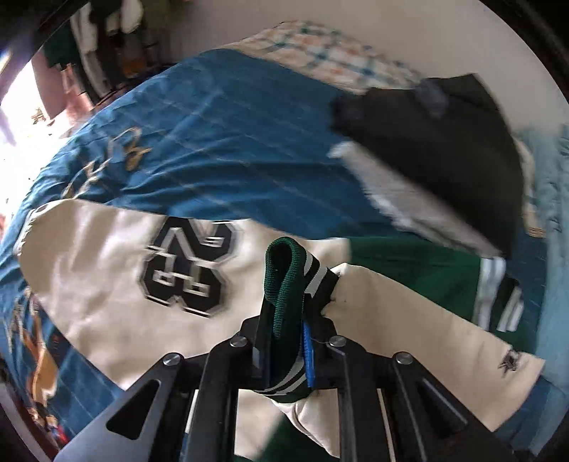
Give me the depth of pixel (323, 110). 12.7 inches
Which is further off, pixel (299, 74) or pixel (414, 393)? pixel (299, 74)
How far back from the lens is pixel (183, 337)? 6.8 inches
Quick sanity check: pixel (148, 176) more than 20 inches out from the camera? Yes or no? no
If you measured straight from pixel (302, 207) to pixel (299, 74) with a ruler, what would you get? 13.9 inches
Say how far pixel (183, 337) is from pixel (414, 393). 7.5 inches
